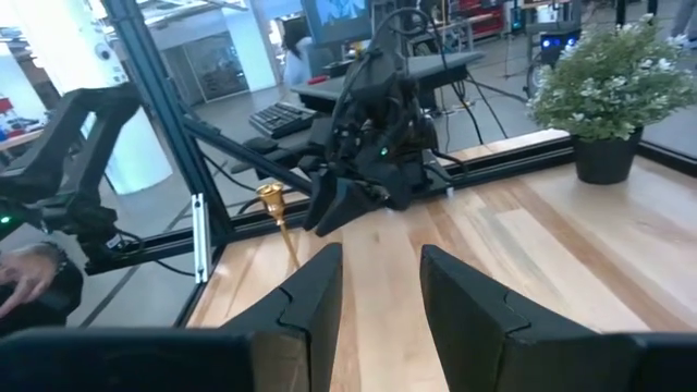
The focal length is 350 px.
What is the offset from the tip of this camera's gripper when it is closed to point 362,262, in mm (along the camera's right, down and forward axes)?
(8, 72, 382)

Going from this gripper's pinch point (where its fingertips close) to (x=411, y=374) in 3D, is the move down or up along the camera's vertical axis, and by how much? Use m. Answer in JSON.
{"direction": "down", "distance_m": 0.142}

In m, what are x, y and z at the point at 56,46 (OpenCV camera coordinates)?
(-2.573, -1.332, 3.096)

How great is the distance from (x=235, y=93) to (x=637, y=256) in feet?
15.49

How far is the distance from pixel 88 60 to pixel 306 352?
4.15m

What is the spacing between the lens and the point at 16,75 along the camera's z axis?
10.785ft

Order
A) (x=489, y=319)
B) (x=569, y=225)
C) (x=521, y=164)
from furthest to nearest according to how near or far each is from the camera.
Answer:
(x=521, y=164) → (x=569, y=225) → (x=489, y=319)

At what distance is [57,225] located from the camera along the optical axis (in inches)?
23.07

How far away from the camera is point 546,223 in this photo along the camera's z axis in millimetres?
467

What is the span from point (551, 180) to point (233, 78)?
4.53 m

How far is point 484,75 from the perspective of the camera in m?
4.41

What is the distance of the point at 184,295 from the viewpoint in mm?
536

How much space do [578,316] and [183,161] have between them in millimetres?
568

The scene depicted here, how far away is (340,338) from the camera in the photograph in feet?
1.25

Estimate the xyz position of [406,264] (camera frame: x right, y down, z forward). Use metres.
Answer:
(0.076, 0.087, 0.464)

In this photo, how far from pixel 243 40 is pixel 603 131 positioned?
461.0 cm

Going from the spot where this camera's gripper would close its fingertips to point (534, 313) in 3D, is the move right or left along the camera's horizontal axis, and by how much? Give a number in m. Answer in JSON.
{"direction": "right", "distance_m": 0.023}

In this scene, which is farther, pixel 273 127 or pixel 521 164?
pixel 273 127

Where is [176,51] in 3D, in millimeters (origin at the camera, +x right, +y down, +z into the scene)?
(-2027, -1726, 4167)

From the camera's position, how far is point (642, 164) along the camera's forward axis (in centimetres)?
53.7

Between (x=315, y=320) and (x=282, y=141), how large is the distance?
0.90 meters

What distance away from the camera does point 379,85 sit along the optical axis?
42.1 centimetres

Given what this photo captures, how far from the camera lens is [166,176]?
372.3 centimetres

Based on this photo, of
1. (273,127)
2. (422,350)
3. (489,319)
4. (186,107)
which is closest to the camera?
(489,319)

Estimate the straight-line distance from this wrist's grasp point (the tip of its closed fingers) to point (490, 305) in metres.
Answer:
0.04

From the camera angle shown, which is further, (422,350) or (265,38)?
(265,38)

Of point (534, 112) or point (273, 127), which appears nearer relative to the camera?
point (534, 112)
